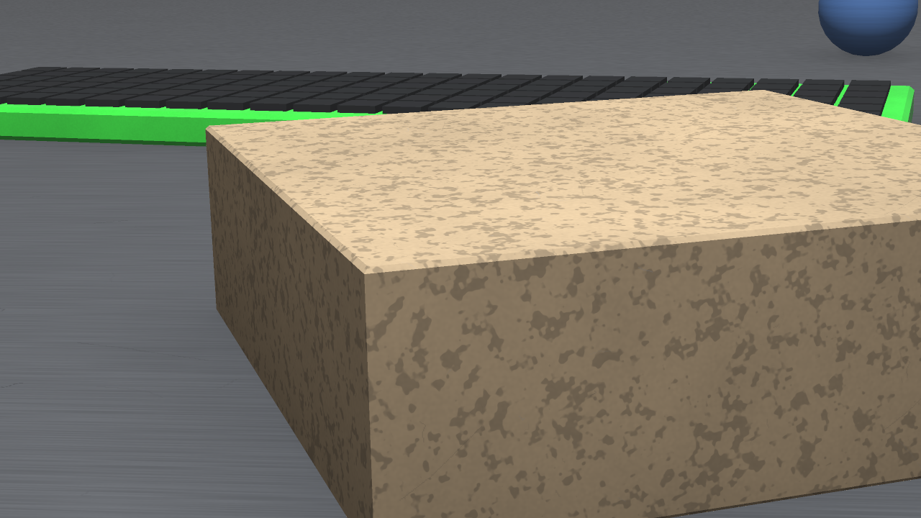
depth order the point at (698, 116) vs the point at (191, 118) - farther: The point at (191, 118)
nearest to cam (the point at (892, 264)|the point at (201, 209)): The point at (892, 264)
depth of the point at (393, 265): 209 millimeters
